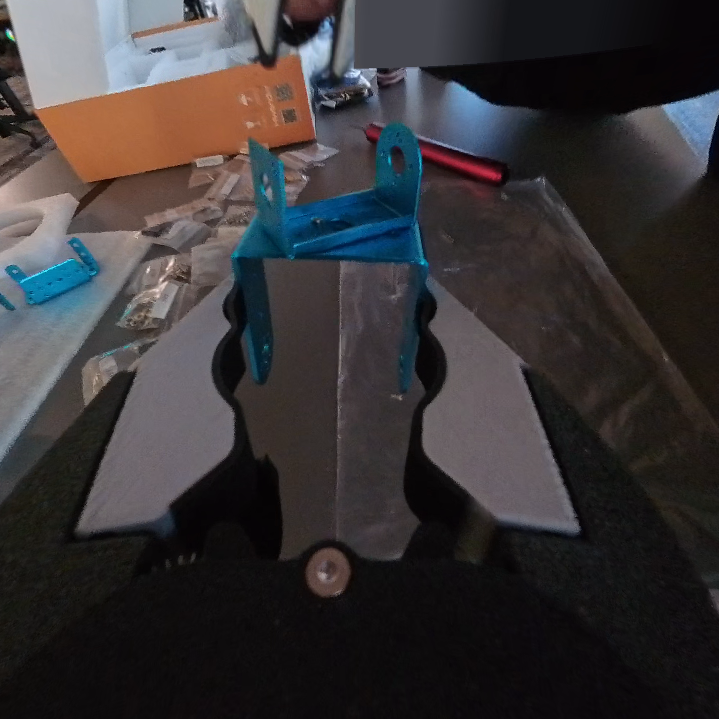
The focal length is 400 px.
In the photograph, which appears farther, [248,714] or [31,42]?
[31,42]

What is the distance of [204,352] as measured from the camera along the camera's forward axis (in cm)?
9.3

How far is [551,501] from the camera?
0.228ft

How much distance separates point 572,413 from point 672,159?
1.219ft

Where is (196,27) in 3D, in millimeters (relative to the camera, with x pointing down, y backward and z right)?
(-508, -530, -249)

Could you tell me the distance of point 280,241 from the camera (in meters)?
0.105

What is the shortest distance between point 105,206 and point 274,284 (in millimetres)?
258

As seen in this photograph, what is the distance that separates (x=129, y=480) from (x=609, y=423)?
21.0 centimetres

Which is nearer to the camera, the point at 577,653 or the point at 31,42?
the point at 577,653

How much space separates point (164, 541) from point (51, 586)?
1.4cm

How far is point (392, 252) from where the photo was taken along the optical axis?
0.109 m

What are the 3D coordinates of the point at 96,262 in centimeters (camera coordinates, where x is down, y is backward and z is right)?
(-8.8, -32.6, -23.3)

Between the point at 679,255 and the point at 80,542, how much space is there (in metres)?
0.335

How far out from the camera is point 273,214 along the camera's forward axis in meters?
0.103

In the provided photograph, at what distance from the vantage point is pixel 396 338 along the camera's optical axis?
0.248m

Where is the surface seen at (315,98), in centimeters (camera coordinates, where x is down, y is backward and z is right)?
(-34.2, -47.4, -5.8)

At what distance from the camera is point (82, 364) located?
26.4 centimetres

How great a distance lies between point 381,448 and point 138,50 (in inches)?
29.40

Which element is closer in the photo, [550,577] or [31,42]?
[550,577]

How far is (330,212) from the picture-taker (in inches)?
4.68

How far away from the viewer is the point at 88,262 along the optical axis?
12.63 inches
